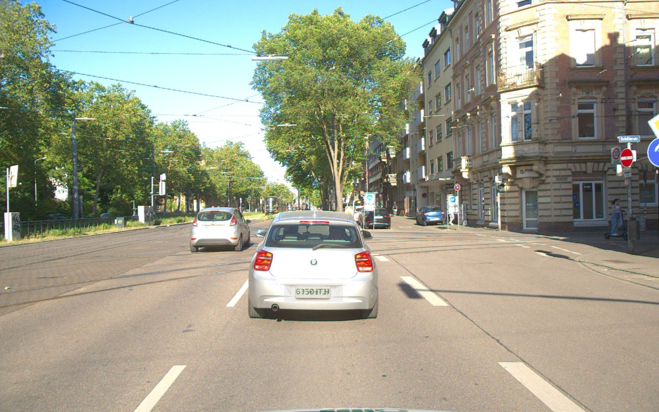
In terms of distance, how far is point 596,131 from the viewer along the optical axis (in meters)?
31.1

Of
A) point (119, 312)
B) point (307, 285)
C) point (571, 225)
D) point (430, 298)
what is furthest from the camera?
point (571, 225)

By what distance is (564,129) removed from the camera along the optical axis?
30866 millimetres

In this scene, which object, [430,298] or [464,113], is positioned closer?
[430,298]

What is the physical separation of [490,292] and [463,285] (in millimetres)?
682

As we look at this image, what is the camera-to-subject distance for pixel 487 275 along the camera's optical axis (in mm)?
12275

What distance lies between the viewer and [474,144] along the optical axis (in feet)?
130

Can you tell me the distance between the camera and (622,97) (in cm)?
3084

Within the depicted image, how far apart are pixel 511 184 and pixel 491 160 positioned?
3.12m

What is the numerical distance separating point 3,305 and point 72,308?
1231 mm

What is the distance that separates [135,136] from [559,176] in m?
50.4

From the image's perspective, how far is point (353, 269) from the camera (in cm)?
672

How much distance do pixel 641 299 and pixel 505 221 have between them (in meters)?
24.3

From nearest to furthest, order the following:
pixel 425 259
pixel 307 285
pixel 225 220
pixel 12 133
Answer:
1. pixel 307 285
2. pixel 425 259
3. pixel 225 220
4. pixel 12 133

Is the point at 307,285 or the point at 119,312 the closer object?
the point at 307,285

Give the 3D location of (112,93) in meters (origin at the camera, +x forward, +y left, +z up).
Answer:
(65.45, 26.27, 12.27)

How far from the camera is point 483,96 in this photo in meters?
36.7

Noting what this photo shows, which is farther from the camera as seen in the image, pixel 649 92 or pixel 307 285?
pixel 649 92

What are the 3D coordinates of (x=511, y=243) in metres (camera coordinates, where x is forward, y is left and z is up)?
(21.10, -6.74, -1.47)

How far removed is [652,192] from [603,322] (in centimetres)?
2845

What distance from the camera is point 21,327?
7.13 metres

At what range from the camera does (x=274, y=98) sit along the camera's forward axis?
156 feet

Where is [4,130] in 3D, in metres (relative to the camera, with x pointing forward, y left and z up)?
(41.34, 24.65, 5.12)
